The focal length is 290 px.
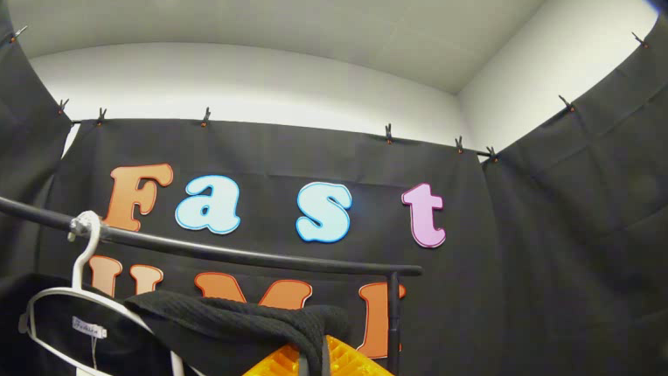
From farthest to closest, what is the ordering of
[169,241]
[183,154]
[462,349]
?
[183,154] → [462,349] → [169,241]

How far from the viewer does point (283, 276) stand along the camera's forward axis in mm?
896

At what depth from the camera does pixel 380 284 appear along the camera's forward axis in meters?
0.911

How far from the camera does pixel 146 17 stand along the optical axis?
4.714 ft

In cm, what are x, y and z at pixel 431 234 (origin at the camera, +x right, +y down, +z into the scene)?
(39.0, 20.5, 105.1)

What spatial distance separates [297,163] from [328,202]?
23.8 centimetres

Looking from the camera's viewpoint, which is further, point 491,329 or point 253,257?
point 491,329

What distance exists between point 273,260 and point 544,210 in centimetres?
109.5

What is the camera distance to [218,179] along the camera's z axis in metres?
1.047

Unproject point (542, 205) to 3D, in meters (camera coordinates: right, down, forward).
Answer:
(0.865, 0.063, 0.918)

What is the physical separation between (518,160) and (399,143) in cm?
60.7

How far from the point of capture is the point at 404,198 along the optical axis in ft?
3.721

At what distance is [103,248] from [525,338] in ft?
5.662

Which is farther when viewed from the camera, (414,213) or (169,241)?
(414,213)

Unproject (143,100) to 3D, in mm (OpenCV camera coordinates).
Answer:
(-1133, -632, 1338)

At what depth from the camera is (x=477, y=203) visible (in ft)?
3.814

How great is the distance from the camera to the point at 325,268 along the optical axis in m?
0.361

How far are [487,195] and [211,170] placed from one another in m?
1.243

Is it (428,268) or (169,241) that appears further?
(428,268)

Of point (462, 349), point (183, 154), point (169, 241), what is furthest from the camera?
point (183, 154)

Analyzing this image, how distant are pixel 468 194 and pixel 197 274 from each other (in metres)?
1.187

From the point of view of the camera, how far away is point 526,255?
0.906 meters

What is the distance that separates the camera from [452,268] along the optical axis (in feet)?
3.228
